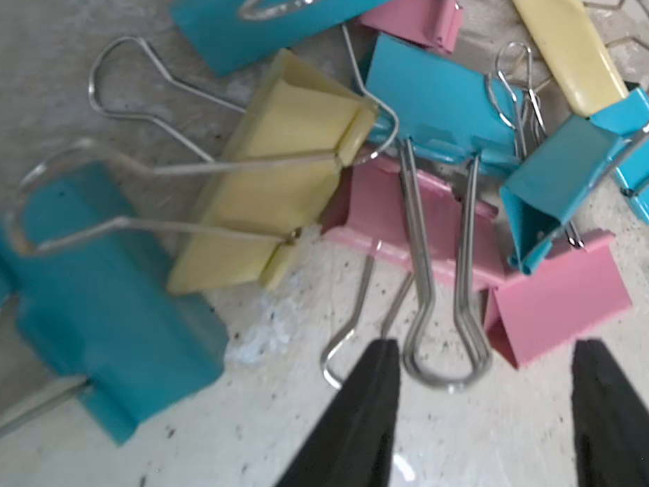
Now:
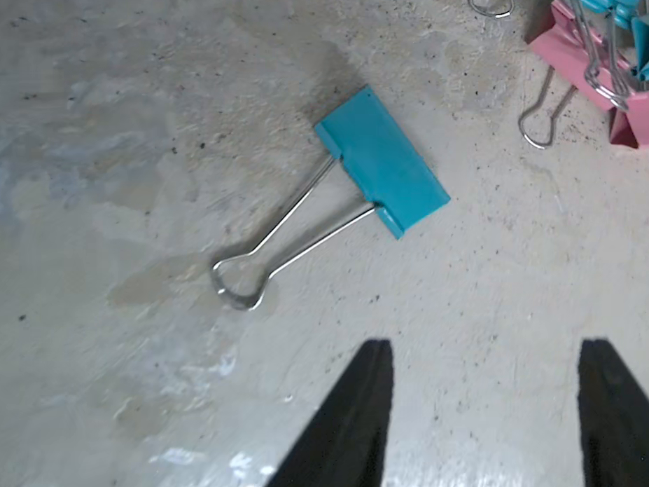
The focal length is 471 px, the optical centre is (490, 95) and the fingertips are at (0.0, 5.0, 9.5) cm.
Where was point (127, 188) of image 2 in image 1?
out of view
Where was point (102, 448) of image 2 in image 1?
out of view
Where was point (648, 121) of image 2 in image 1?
[531, 319]
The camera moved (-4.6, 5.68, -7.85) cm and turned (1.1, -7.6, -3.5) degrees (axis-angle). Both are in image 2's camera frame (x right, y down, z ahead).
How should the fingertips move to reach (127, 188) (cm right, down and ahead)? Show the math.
Match in image 1: out of view, so can't triangulate
Depth ~ 15.0 cm
Right of the camera ~ -11.6 cm
Down from the camera ~ 2.8 cm
From the fingertips = (right, down, depth) - fingertips = (-11.6, 2.8, 15.0) - (0.0, 5.0, 9.5) = (-11.6, -2.2, 5.5) cm
Between the fingers? no
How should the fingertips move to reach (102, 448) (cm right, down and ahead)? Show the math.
Match in image 1: out of view, so can't triangulate
Depth ~ 14.2 cm
Right of the camera ~ -11.7 cm
Down from the camera ~ 10.0 cm
From the fingertips = (right, down, depth) - fingertips = (-11.7, 10.0, 14.2) - (0.0, 5.0, 9.5) = (-11.7, 5.0, 4.7) cm
Between the fingers? no
